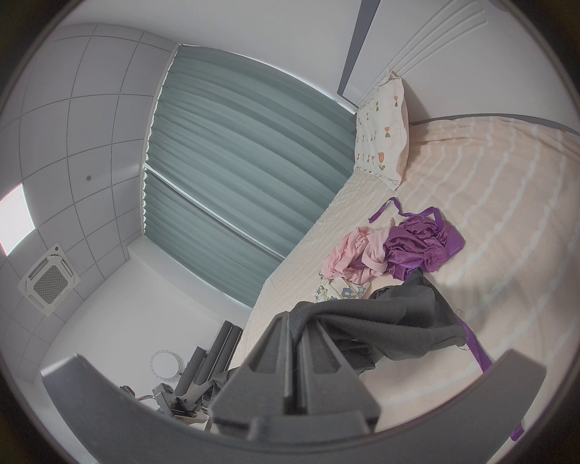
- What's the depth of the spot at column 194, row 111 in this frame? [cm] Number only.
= 132.3
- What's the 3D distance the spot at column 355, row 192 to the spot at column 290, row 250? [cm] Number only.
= 128.0
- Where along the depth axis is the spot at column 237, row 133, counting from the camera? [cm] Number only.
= 141.1
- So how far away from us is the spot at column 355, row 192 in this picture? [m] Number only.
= 0.901
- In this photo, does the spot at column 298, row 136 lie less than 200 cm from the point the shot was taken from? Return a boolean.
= true
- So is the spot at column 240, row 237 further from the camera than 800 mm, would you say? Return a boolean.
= true
